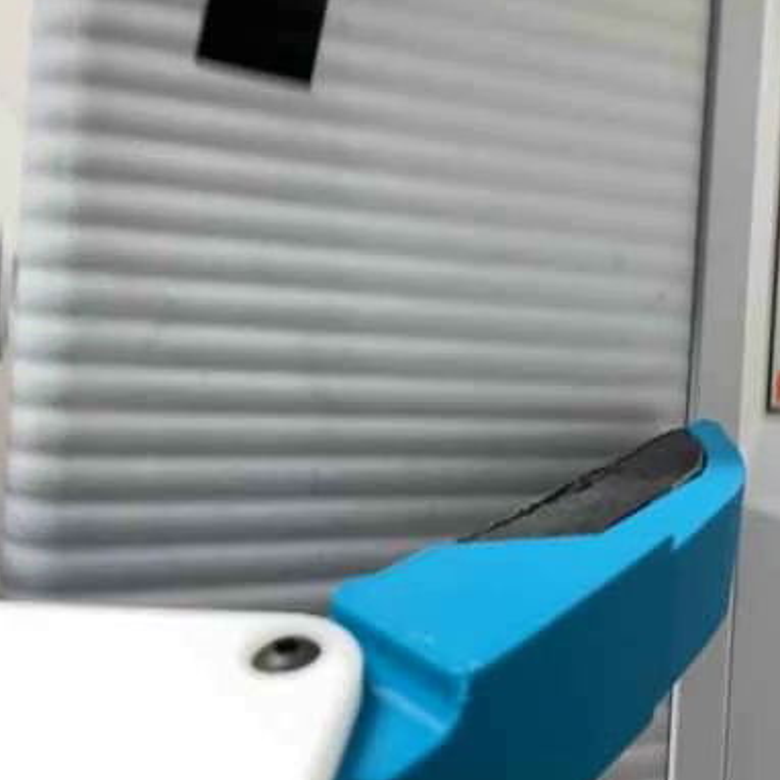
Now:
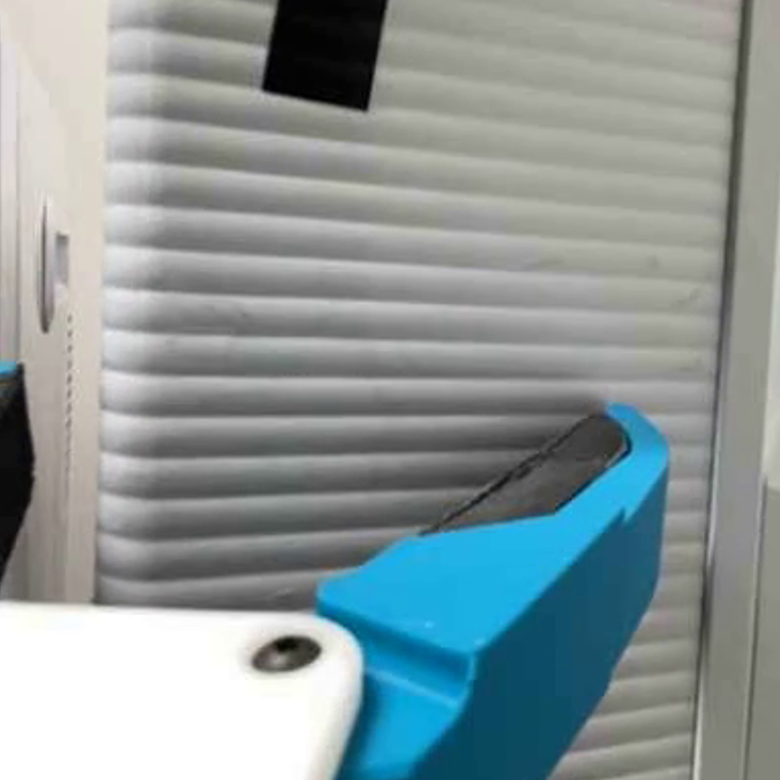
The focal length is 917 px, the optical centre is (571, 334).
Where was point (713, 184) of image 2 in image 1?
[682, 180]
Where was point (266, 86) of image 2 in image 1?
[202, 54]
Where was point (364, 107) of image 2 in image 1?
[307, 82]
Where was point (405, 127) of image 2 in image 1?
[354, 107]
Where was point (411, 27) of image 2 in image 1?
[360, 1]
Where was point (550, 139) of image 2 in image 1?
[509, 125]
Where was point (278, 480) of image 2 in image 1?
[204, 486]
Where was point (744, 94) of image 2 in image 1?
[715, 86]
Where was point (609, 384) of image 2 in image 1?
[573, 391]
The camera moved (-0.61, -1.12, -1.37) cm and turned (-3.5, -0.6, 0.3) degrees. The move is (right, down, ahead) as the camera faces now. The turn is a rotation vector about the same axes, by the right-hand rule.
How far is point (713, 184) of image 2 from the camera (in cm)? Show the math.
Match in image 1: (682, 180)
Lens distortion: small
Without the rotation = (682, 180) rotated by (3.5, 0.6, -0.3) degrees = (692, 121)
Parallax in y = 121 - 184 = -63 px
Pixels from centre = 121 - 334 = -213 px
Depth = (focal length × move down - pixels from centre × move ahead) / parallax = (917 × (-1.12) - (-213) × (-1.37)) / (-63) = (-1027.04 - 291.81) / (-63) = -1318.85 / (-63) = 20.9 cm
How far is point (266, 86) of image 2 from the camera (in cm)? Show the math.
Match in image 1: (202, 54)
Lens distortion: small
Without the rotation = (202, 54) rotated by (3.5, 0.6, -0.3) degrees = (204, -5)
Parallax in y = -5 - 86 = -91 px
Pixels from centre = -5 - 334 = -339 px
Depth = (focal length × move down - pixels from centre × move ahead) / parallax = (917 × (-1.12) - (-339) × (-1.37)) / (-91) = (-1027.04 - 464.43) / (-91) = -1491.47 / (-91) = 16.4 cm
